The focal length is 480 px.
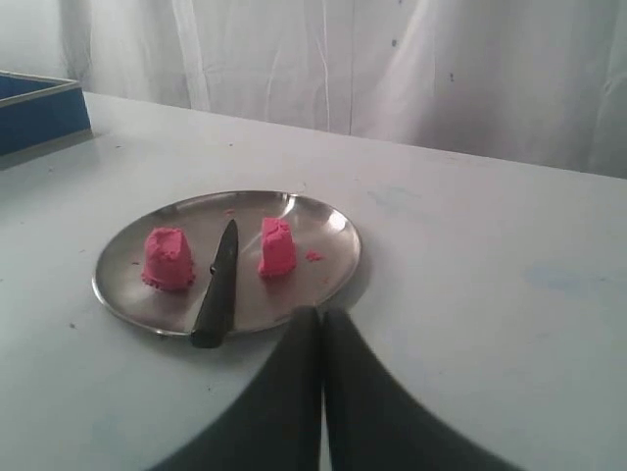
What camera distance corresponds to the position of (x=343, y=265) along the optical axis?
466 mm

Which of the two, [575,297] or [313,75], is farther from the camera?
[313,75]

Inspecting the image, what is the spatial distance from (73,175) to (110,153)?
87 millimetres

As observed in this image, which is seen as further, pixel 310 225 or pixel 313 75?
pixel 313 75

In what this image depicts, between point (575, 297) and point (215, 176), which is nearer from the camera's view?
point (575, 297)

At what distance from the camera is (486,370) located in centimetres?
35.2

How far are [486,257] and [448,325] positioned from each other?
11.7cm

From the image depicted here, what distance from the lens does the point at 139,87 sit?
120.8cm

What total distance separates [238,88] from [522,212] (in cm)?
67.5

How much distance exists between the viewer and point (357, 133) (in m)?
0.926

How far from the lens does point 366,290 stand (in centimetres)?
43.8

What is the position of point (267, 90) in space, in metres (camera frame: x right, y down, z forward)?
(-0.091, -0.253, 0.997)

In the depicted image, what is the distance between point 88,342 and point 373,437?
1.237ft

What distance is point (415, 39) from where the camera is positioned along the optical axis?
792 millimetres

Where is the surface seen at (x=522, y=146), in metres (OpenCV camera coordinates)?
(0.334, -0.106, 0.772)

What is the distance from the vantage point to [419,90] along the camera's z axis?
2.702 ft

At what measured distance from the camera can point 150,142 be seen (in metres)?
0.809
